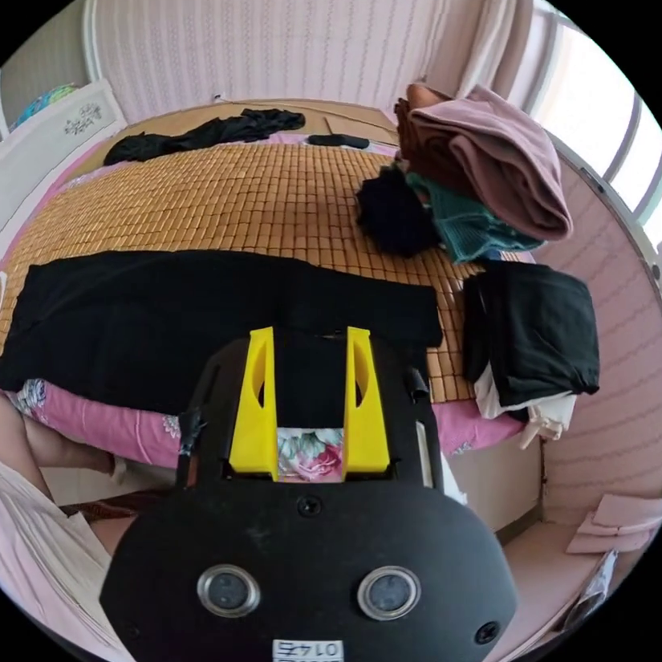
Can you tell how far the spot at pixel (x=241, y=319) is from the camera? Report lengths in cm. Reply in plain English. The range from the camera to the spot at pixel (x=241, y=319) is 34.7 centimetres.
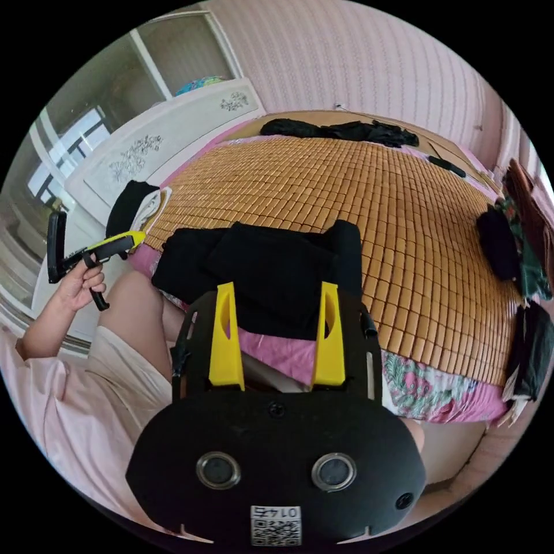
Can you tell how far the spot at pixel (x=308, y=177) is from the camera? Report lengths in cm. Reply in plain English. The range from the camera to the spot at pixel (x=308, y=177) is 51.1 centimetres.
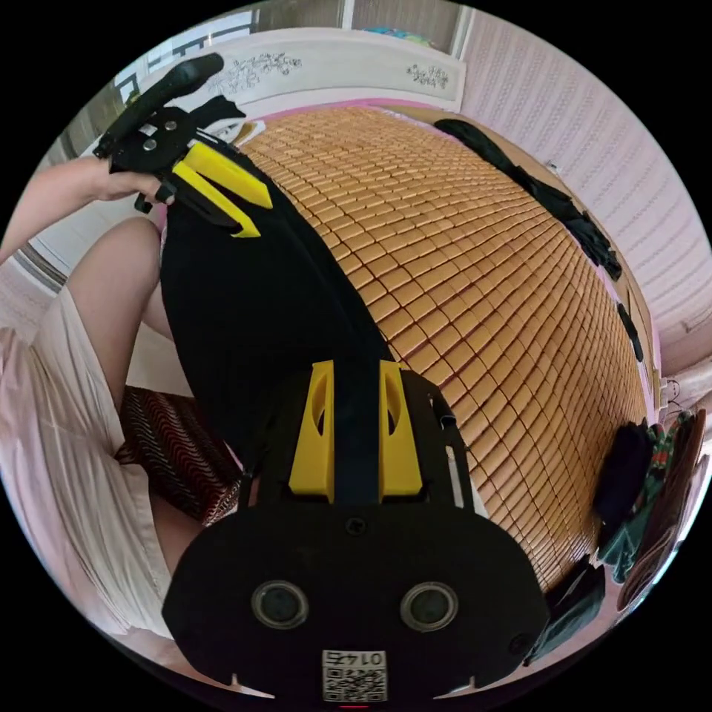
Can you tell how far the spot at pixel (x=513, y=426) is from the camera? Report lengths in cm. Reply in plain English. The range from the camera to the spot at pixel (x=513, y=426) is 23.2 centimetres.
